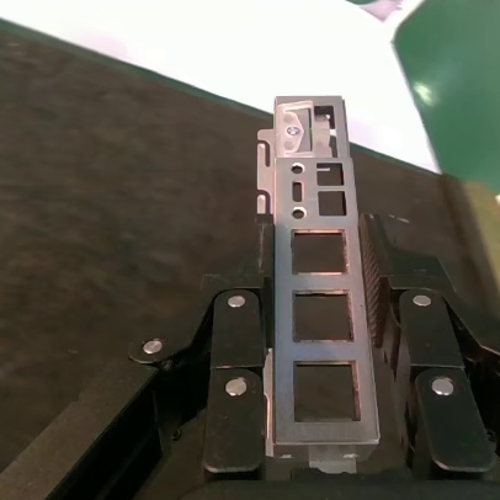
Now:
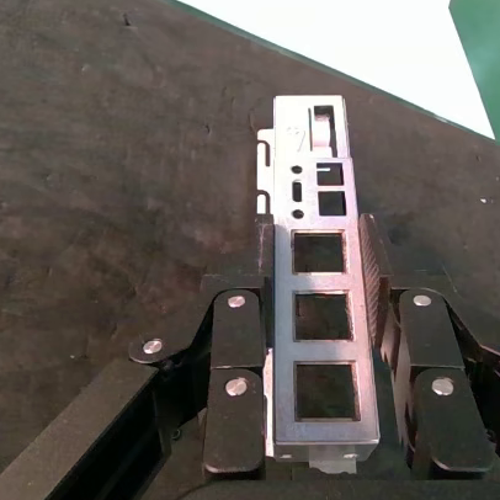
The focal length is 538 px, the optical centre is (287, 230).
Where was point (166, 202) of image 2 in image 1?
[139, 235]
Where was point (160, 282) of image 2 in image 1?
[136, 296]
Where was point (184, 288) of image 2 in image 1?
[155, 299]
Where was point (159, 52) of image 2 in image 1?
[129, 114]
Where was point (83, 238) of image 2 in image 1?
[76, 265]
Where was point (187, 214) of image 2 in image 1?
[155, 243]
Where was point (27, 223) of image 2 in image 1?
[35, 255]
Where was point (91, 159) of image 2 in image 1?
[80, 204]
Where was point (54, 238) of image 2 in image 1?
[55, 266]
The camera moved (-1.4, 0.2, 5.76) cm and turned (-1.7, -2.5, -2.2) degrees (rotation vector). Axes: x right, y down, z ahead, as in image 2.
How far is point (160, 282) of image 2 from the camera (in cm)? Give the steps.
In image 1: (136, 296)
Lens distortion: small
Corrected for the turn = (136, 296) rotated by (1.7, 2.5, 2.2) degrees = (159, 274)
Disparity in y = 274 - 282 = -8 px, too small to triangulate
Estimated depth: about 16.5 cm
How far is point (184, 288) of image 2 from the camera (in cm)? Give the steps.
In image 1: (155, 299)
Lens distortion: small
Corrected for the turn = (155, 299) rotated by (1.7, 2.5, 2.2) degrees = (178, 278)
Disparity in y = 278 - 288 = -10 px
Pixels from centre = 278 - 230 = 48 px
Depth = (focal length * move down - pixels from centre * move ahead) / disparity = (538 * 0.2 - 48 * 5.76) / (-10) = (107.6 - 276.48) / (-10) = -168.88 / (-10) = 16.9 cm
